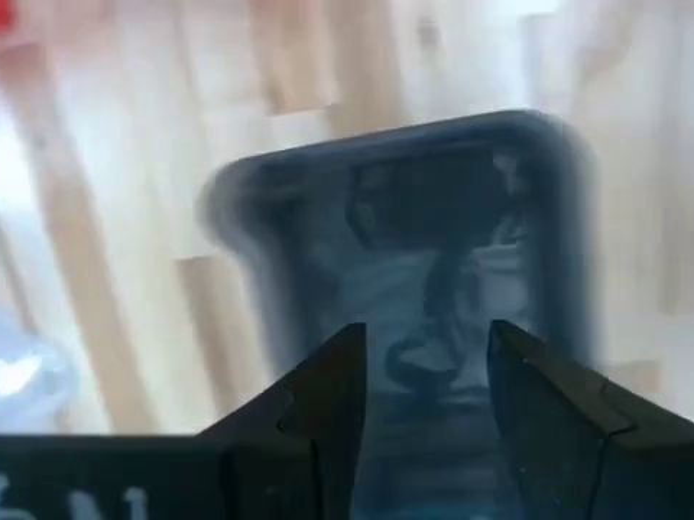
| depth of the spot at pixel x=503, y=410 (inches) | 3.5 |
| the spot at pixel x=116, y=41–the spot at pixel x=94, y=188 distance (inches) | 3.8 |
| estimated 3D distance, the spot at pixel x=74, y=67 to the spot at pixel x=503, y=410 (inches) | 13.4 |
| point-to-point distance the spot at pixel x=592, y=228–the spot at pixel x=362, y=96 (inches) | 6.4 |
